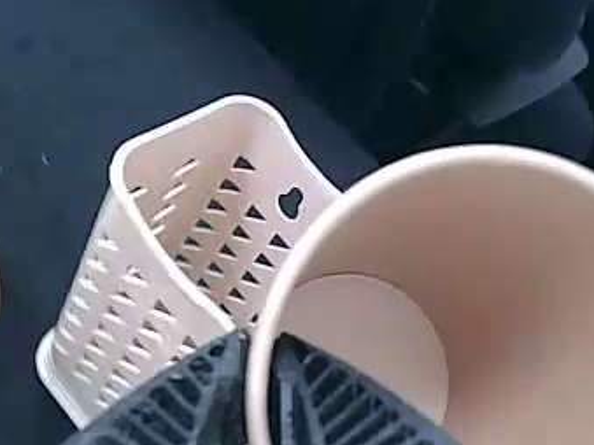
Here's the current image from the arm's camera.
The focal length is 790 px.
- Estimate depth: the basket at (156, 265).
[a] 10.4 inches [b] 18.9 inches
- a
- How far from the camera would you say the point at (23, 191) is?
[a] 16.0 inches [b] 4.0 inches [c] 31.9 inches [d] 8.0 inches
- a
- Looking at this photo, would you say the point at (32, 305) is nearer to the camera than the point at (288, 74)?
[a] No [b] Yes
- b
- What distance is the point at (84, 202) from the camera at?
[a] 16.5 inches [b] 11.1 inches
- a
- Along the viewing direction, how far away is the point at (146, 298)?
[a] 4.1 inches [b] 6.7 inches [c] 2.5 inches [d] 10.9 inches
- d
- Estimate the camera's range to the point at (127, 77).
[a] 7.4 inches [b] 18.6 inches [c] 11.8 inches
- b
